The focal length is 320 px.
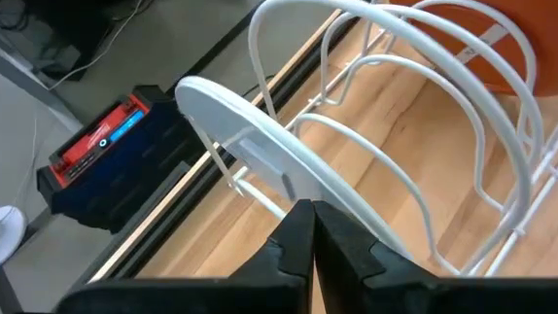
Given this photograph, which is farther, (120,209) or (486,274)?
(120,209)

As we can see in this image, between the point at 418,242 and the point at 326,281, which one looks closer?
the point at 326,281

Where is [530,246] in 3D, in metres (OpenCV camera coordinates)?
(0.222, 0.079, 0.271)

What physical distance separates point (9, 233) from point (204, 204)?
5.291 feet

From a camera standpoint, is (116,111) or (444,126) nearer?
(444,126)

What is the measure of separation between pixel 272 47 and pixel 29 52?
4.422 ft

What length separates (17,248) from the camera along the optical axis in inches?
56.56

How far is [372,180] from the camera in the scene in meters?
0.33

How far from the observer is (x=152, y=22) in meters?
1.95

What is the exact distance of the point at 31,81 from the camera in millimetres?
1621

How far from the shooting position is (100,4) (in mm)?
1980

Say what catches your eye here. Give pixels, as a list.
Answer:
- orange plate [501, 28]

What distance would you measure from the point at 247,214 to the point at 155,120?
89.0 centimetres

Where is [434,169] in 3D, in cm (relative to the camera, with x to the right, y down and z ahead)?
(16.0, 1.3, 32.2)

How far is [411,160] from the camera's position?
331 mm

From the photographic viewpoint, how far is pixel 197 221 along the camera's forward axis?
0.36m

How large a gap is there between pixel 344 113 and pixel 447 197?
146 millimetres

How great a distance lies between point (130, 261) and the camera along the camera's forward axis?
13.35 inches
